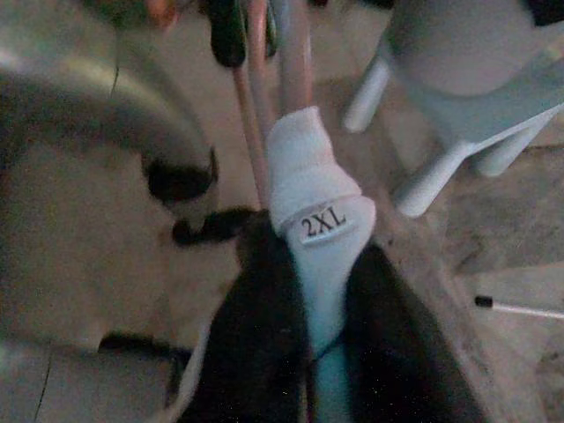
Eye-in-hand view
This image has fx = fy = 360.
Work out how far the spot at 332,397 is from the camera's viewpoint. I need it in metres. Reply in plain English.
The distance between the lens and the spot at 332,397 is 0.065 meters.

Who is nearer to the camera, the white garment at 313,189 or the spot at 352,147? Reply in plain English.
Depth-wise, of the white garment at 313,189 and the spot at 352,147, the nearer is the white garment at 313,189.

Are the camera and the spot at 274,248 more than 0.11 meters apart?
No

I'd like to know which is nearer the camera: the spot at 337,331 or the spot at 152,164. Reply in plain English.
Between the spot at 152,164 and the spot at 337,331, the nearer to the camera turns out to be the spot at 337,331.

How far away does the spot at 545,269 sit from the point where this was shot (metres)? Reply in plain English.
The photo places the spot at 545,269 at a depth of 0.808 meters.

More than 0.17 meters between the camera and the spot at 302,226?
No

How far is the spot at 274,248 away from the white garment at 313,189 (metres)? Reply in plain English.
Between the spot at 274,248 and the white garment at 313,189, the distance is 0.015 meters.

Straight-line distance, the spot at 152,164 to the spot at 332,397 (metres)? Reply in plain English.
Going straight from the spot at 152,164 to the spot at 332,397 covers 0.406 meters.

